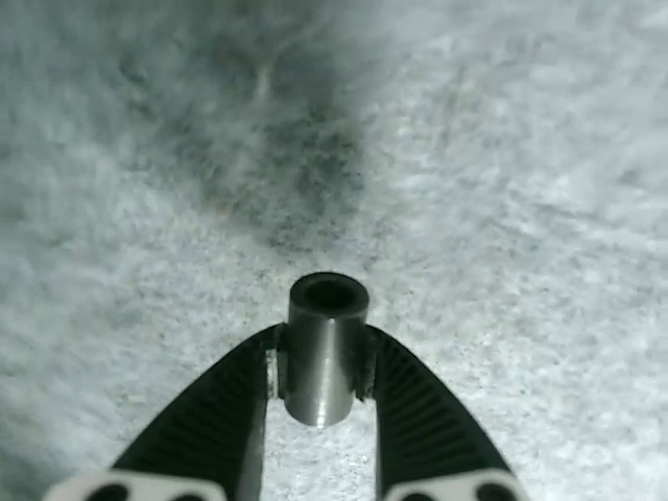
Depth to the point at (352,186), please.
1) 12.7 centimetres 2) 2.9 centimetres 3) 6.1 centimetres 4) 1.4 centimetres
1

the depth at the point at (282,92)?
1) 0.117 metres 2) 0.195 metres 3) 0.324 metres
1

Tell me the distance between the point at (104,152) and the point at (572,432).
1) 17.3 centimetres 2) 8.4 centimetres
1

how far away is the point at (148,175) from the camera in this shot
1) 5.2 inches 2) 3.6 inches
1

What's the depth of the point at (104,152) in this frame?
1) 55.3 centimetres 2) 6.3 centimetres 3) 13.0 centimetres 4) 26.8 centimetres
3

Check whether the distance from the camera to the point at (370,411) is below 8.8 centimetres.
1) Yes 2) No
2

